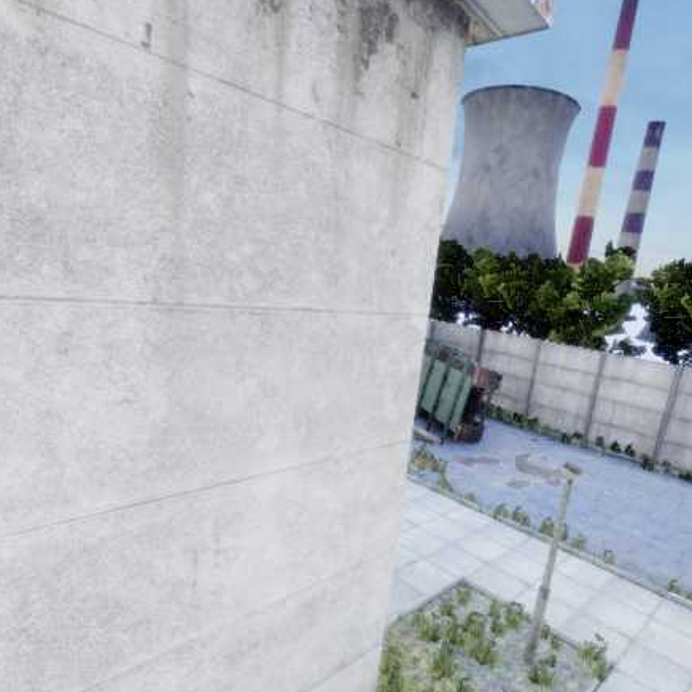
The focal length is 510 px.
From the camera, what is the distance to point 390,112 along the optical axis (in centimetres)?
448

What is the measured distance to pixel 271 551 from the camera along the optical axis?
4393 millimetres

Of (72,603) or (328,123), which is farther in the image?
(328,123)

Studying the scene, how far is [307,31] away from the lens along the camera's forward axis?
3.84m

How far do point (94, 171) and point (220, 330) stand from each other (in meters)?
1.18

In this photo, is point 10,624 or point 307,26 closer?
point 10,624

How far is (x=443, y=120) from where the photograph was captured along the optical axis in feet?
16.2

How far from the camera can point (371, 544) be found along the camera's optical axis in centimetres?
535

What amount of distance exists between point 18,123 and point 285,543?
11.4 ft

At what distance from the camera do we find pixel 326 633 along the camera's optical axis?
511 centimetres

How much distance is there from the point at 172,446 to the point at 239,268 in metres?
1.34

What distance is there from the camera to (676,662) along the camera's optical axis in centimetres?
750

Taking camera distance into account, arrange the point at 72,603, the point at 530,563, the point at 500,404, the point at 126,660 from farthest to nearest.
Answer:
the point at 500,404
the point at 530,563
the point at 126,660
the point at 72,603

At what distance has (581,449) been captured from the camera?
62.1ft

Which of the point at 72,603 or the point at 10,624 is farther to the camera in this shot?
the point at 72,603

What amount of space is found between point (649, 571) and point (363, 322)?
10.1 meters

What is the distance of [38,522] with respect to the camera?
3122mm

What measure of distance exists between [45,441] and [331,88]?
3.11 m

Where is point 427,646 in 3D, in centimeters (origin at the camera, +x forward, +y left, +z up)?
(755, -130, -484)

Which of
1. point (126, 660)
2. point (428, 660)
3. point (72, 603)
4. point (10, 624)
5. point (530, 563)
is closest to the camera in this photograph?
point (10, 624)

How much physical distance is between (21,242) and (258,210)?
4.80ft

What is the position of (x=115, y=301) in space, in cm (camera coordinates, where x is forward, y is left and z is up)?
(324, 137, 24)

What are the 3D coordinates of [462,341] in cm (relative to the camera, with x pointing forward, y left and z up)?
(2447, -569, 12)
